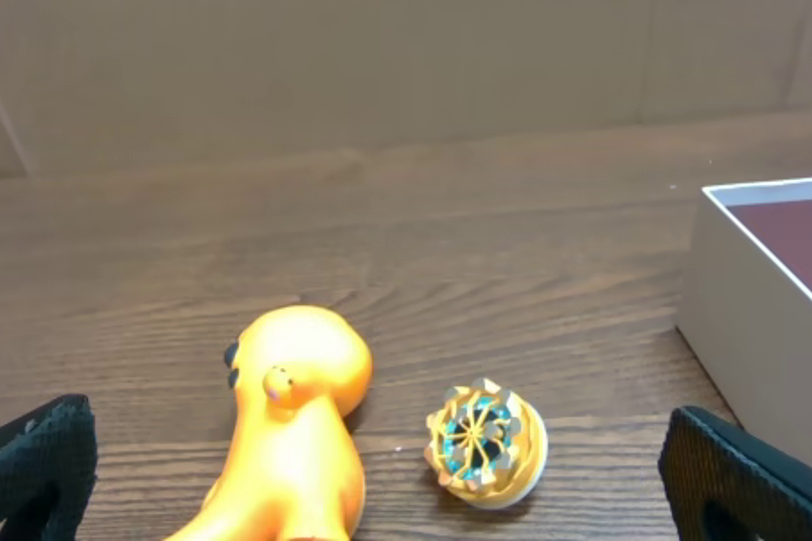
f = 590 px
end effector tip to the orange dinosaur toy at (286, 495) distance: 128 millimetres
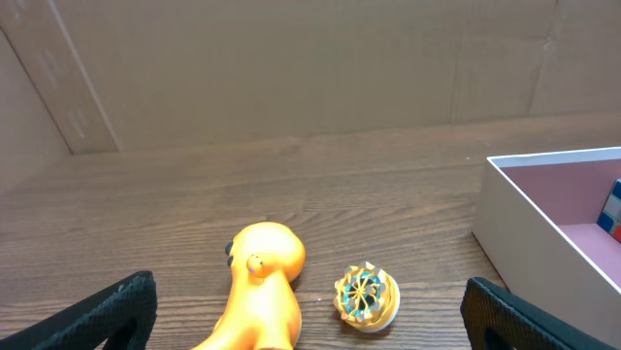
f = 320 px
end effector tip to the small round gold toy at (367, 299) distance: 169 millimetres
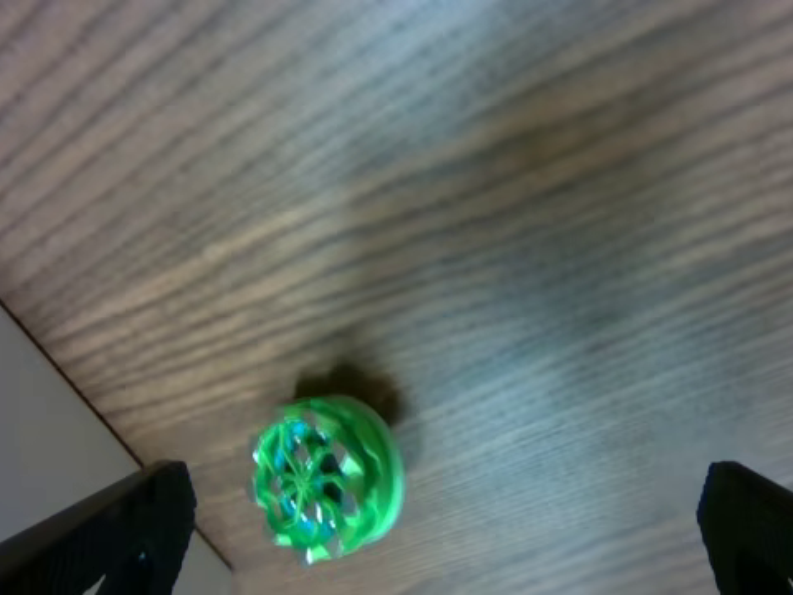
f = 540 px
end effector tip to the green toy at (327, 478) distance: 85 millimetres
